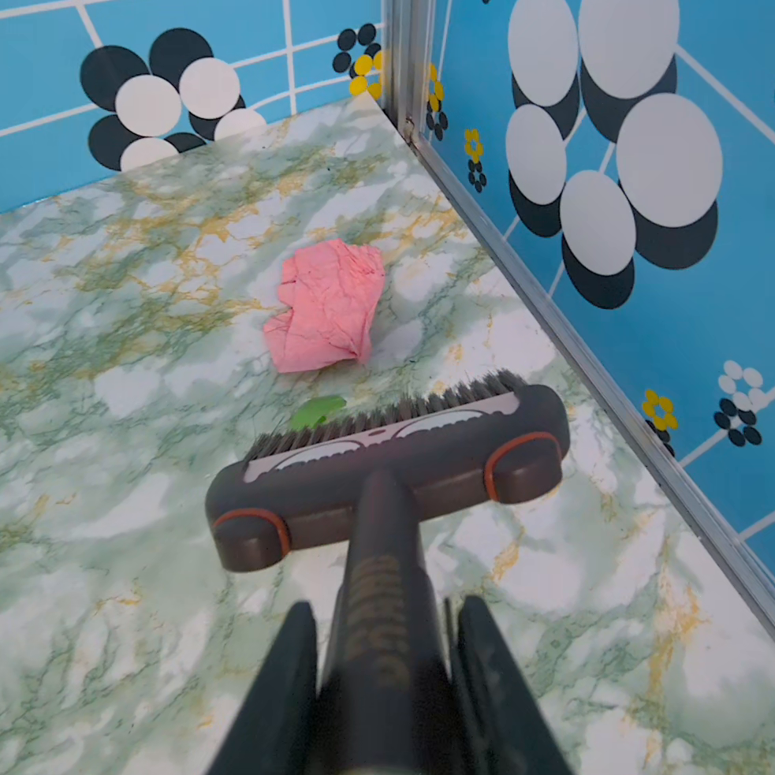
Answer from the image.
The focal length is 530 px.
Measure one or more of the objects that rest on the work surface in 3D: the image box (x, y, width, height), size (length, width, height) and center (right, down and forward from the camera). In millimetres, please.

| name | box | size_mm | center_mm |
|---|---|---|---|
| pink cloth | [263, 239, 122, 134] | [90, 83, 34] | [-50, -59, 406] |

